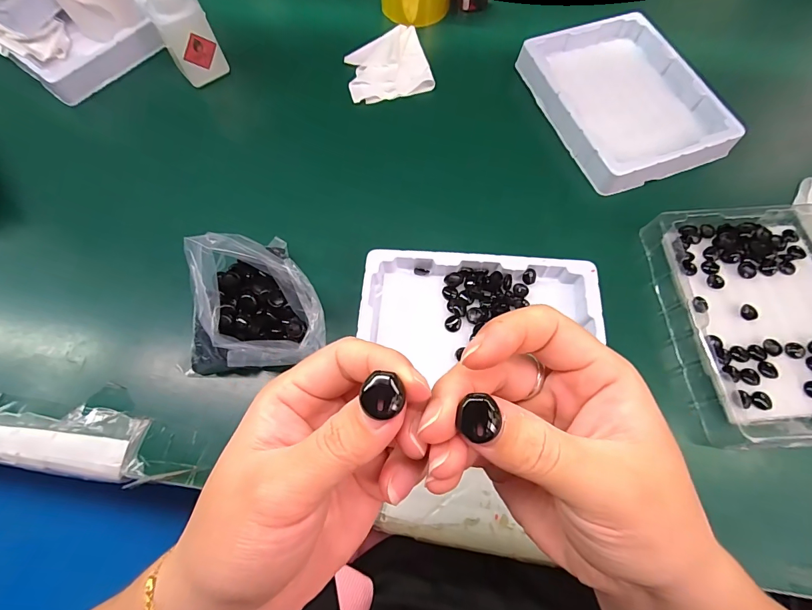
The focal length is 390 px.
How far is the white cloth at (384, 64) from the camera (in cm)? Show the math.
Edges: (348, 86), (430, 65)
True span: about 10.9 cm
Span in the image = sqrt((430 - 348)^2 + (86 - 65)^2) = 85 px
Distance from the camera = focal length * true span / span in the image = 390 * 10.9 / 85 = 50.0 cm
